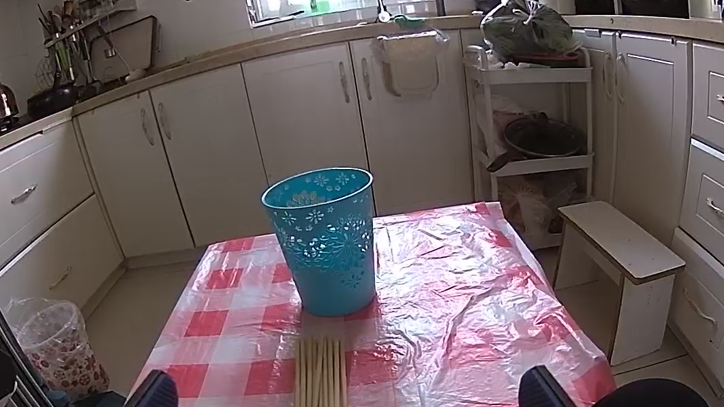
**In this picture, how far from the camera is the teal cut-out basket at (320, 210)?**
~444 mm

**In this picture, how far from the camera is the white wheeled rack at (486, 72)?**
~1029 mm

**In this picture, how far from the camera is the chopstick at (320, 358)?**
~452 mm

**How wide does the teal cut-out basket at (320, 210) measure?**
~110 mm

